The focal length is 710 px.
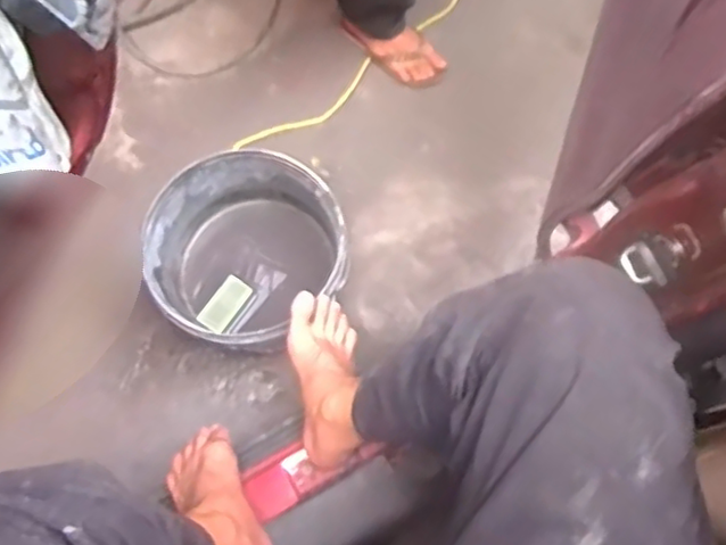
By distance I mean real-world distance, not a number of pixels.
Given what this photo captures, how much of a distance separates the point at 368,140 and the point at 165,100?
16.42 inches

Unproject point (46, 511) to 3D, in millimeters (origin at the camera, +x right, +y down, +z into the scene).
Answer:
(-208, 157, 471)

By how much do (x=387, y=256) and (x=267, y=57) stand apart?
1.648 feet

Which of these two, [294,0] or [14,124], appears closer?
[14,124]

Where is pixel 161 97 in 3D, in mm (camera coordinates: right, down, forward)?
(-408, -354, 1442)

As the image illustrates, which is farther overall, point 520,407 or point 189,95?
point 189,95

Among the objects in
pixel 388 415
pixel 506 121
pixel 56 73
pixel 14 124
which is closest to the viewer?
pixel 14 124

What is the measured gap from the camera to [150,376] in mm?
1316

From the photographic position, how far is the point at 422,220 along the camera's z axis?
141.1 cm

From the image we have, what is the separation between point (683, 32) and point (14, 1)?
57.7 cm

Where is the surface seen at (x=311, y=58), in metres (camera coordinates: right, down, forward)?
(-0.109, -0.451, 1.504)

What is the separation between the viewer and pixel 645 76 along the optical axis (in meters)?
0.654

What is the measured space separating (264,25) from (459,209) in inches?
22.21

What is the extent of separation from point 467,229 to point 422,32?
1.412 ft

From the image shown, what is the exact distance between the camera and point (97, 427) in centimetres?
127.8

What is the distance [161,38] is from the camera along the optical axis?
1.440 metres

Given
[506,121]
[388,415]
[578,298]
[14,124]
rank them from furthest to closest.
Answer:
[506,121], [388,415], [14,124], [578,298]

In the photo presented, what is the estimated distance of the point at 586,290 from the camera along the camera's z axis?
0.491m

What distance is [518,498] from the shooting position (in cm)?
50.0

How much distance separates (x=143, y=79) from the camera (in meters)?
1.425

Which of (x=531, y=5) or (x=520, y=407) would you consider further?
(x=531, y=5)

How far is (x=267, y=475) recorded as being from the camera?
0.897 metres

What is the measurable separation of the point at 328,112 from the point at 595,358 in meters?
1.073
